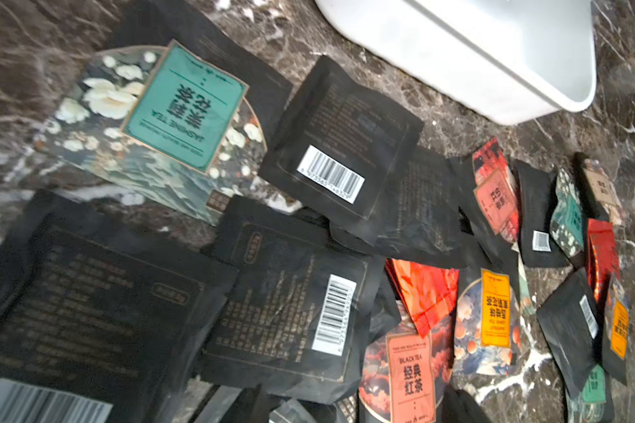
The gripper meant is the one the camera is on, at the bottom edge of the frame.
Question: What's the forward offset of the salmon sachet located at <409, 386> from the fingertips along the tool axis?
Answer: Around 7.1 cm.

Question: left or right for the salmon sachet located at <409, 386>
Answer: Right.

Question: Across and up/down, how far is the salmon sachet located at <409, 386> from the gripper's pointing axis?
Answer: Right by 2.8 cm, down by 8.6 cm.

